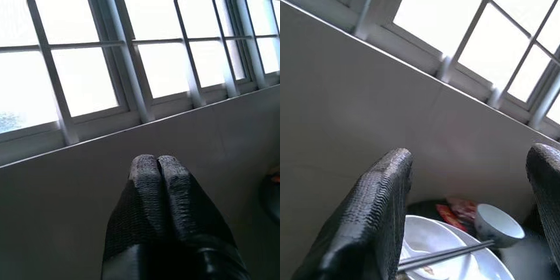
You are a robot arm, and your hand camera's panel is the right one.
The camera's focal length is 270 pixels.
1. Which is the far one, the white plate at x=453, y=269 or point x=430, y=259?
The white plate at x=453, y=269
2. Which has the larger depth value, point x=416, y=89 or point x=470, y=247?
Point x=416, y=89
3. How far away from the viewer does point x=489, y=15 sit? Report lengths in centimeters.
57 cm
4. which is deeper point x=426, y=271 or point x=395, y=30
Point x=395, y=30
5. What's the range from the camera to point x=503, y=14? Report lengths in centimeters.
57 cm
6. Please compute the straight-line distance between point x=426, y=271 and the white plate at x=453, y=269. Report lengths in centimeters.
4 cm
